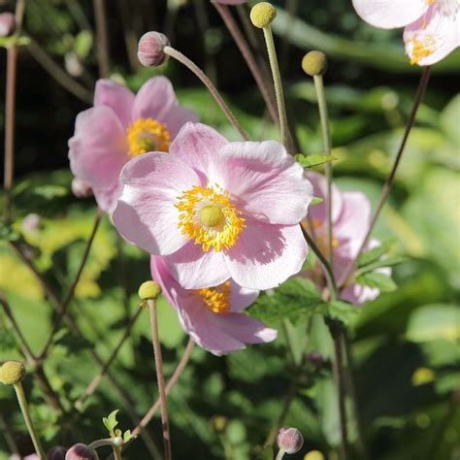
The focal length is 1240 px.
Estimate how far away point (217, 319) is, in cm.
45.1
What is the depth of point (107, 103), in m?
0.474
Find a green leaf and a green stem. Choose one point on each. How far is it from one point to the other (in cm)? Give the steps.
Green leaf: pixel (377, 280), depth ≈ 44.7 cm
Green stem: pixel (327, 166), depth ≈ 43.2 cm
Gap in the image plane ≈ 4.5 cm
Depth gap = 44.7 - 43.2 = 1.5 cm
Distance = √(gap in the image plane² + depth gap²) = √(4.5² + 1.5²) = 4.7 cm
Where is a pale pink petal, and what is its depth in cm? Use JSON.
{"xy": [263, 181], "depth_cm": 41.3}
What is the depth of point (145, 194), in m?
0.421
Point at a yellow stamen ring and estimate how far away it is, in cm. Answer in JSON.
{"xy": [210, 218], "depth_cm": 41.7}
